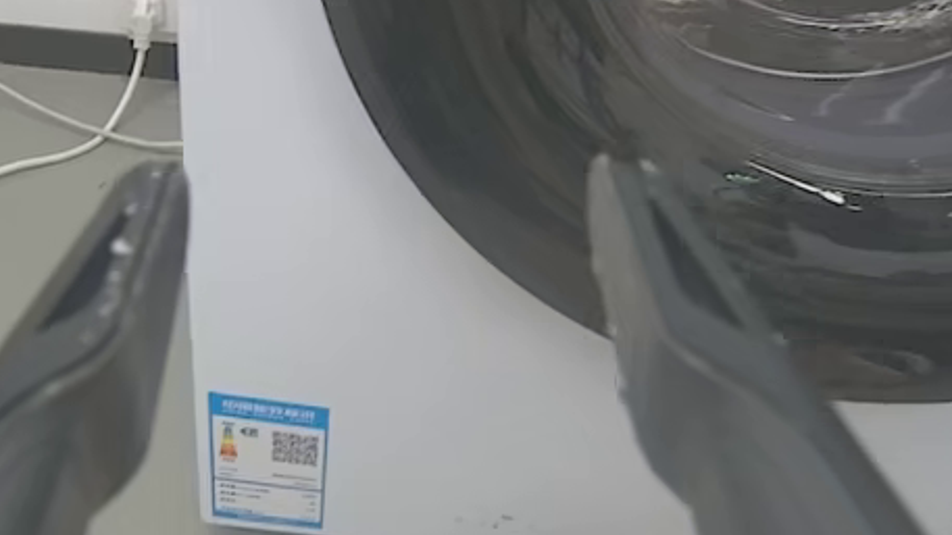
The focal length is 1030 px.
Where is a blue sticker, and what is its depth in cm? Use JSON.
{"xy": [267, 456], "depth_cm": 62.3}
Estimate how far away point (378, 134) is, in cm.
48.8
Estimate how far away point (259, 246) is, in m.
0.534
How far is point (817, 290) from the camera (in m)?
0.470
